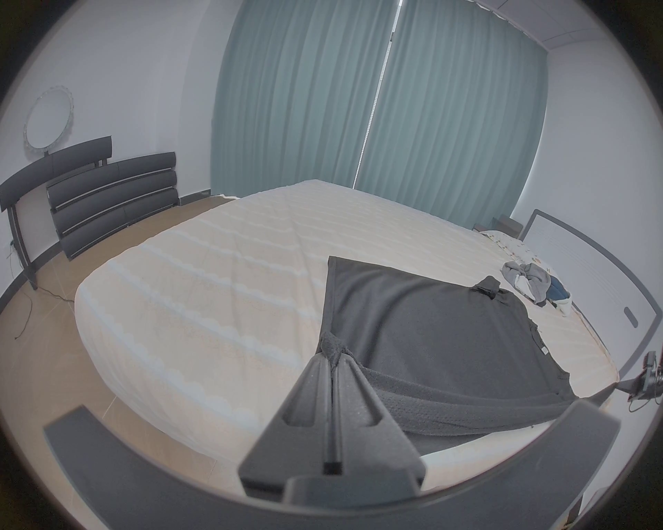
depth to pixel (x=397, y=155) (m):
1.35
pixel (x=289, y=218) depth (from camera) (m):
0.53
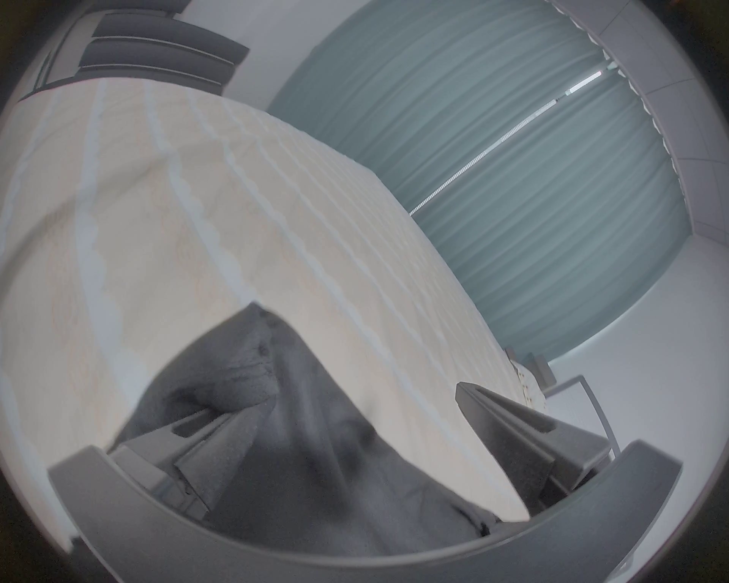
depth to pixel (x=441, y=361) (m):
0.27
pixel (x=528, y=270) depth (from camera) (m):
1.11
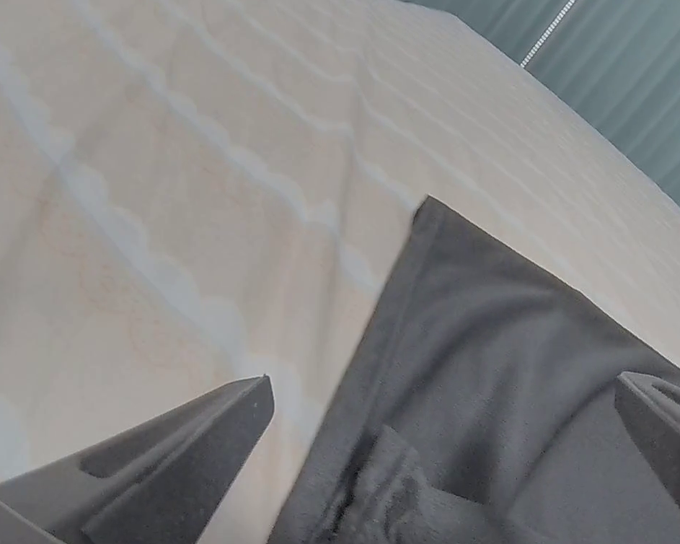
depth to pixel (x=321, y=314) (m):
0.16
pixel (x=460, y=59) depth (from camera) (m):
0.61
